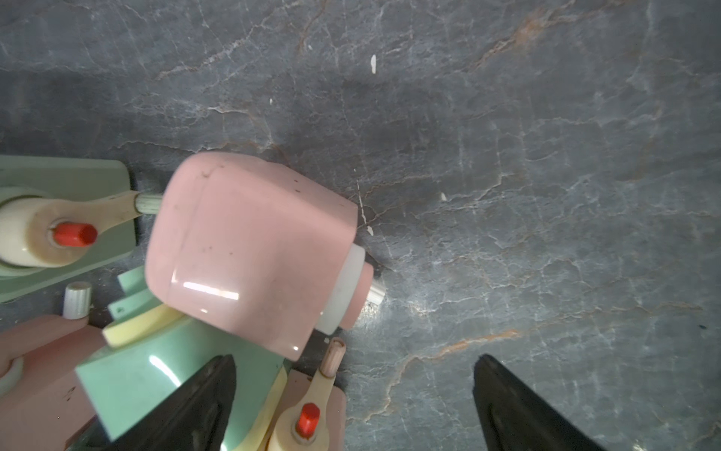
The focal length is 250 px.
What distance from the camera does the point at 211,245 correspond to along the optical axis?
81 mm

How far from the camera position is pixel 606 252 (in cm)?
15.6

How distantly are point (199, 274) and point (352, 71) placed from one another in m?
0.125

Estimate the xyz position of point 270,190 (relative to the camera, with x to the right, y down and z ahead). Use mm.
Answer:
(-27, -10, 81)

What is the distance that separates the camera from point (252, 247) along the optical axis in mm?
82

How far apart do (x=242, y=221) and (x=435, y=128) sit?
11.9 cm

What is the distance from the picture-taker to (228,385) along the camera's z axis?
0.091 meters

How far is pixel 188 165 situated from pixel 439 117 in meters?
0.129

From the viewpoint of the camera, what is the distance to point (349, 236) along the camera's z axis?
0.276ft

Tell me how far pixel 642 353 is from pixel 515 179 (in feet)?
0.464

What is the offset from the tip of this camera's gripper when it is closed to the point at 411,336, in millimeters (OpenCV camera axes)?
(39, 20, 76)

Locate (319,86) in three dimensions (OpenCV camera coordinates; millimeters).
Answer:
(-20, -75, 146)

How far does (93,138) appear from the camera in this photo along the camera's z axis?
0.156 meters

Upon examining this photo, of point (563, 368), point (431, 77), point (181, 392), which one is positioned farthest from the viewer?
point (563, 368)

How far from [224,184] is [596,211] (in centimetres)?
20.1

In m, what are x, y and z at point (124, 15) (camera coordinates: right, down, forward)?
(-0.131, -0.111, 0.144)

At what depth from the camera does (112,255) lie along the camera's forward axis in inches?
5.95

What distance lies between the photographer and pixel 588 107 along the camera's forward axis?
5.59 inches

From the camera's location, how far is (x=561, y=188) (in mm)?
150

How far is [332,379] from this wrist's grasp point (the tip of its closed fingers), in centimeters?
7.0

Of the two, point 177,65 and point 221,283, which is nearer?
point 221,283

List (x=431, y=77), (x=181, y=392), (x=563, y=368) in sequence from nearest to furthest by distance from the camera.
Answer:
(x=181, y=392) < (x=431, y=77) < (x=563, y=368)

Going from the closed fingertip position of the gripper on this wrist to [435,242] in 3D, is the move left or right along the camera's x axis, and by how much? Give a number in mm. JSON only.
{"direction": "right", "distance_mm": 52}

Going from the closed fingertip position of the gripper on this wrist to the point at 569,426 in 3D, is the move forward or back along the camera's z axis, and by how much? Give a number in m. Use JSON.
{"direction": "back", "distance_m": 0.033}

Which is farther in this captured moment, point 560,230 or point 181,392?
point 560,230

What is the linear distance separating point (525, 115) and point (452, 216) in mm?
66

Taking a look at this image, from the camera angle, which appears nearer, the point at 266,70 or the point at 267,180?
the point at 267,180
